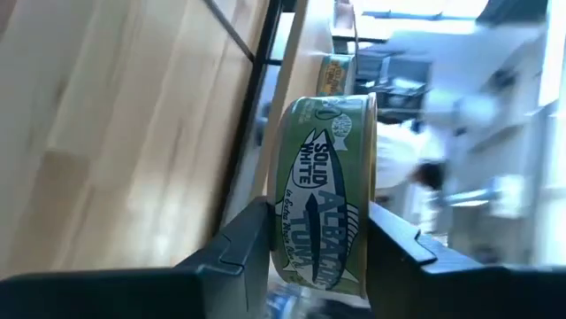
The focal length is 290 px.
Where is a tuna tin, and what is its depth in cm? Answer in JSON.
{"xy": [321, 184], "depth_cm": 8.5}
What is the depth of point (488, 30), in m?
2.670
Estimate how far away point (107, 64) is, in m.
0.244
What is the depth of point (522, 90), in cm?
240.1
